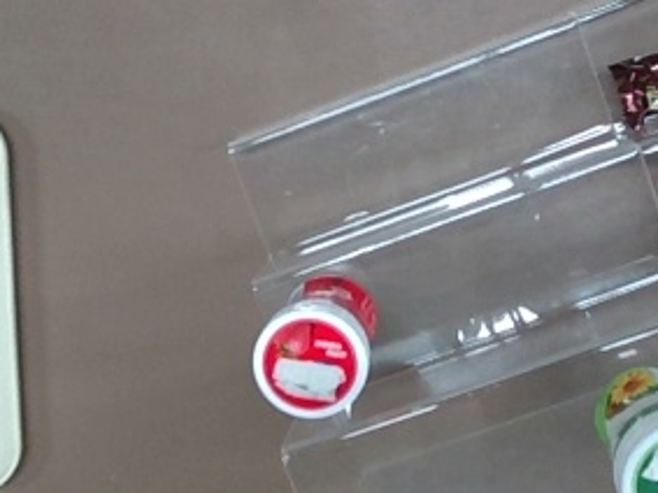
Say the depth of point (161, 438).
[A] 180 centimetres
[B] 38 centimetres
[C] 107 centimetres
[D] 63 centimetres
D
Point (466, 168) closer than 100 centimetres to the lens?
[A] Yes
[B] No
A
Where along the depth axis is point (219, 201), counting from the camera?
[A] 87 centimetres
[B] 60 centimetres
B
